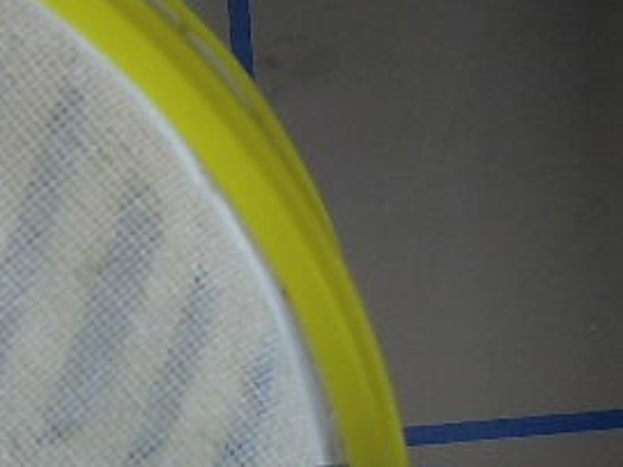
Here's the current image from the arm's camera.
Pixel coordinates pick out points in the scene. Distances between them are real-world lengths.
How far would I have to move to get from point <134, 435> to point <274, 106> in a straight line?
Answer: 35.2 centimetres
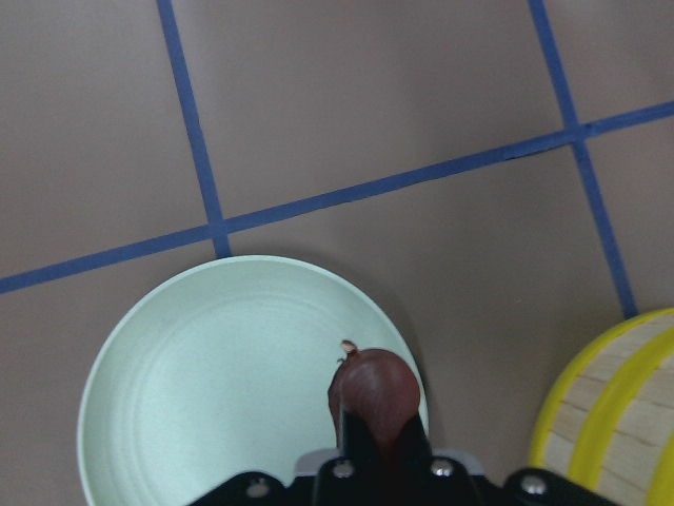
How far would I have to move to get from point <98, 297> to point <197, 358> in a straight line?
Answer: 7.6 centimetres
